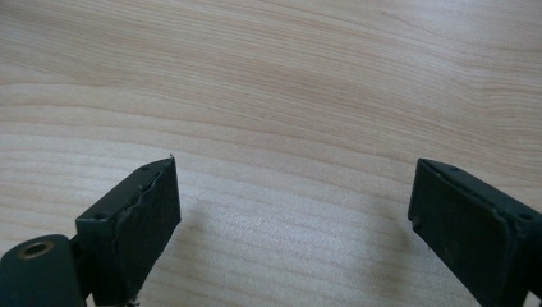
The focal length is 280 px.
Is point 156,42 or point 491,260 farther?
point 156,42

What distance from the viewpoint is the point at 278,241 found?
10.2 centimetres

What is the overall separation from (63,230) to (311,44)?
141 mm

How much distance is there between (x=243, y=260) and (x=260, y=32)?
4.68 inches

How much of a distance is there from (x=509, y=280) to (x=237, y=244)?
76 millimetres

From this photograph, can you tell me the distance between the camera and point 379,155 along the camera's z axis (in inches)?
4.65

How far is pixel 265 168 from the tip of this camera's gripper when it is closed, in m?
0.011

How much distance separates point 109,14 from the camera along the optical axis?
0.162m

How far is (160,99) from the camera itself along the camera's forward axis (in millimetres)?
132

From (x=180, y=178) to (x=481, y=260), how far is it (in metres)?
0.100

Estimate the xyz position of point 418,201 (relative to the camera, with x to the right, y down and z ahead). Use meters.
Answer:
(0.046, 0.015, 0.085)

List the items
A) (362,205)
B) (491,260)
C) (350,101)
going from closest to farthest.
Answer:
1. (491,260)
2. (362,205)
3. (350,101)

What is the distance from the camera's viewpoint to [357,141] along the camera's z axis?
12.1 centimetres

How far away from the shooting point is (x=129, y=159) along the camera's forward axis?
0.385 ft

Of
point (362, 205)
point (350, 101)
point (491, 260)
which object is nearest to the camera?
point (491, 260)

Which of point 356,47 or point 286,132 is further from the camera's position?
point 356,47

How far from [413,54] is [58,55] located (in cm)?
18.8

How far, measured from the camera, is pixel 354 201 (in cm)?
10.9

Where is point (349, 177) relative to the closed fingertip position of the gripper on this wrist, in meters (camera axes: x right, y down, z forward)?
(0.024, 0.003, 0.002)

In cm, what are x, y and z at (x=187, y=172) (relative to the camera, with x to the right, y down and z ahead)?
(-3.4, 0.8, 11.5)

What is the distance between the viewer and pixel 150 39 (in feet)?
0.500

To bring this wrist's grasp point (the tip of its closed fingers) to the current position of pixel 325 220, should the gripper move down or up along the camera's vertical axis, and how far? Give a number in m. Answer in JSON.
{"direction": "down", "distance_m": 0.019}

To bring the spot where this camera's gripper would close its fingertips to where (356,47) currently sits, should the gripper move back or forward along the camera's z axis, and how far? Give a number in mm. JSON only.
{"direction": "forward", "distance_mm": 35}

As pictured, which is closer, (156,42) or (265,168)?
(265,168)

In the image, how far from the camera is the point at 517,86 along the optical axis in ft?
0.446

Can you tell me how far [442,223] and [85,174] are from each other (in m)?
0.130

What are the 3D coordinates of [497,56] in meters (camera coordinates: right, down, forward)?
(0.119, -0.051, 0.145)
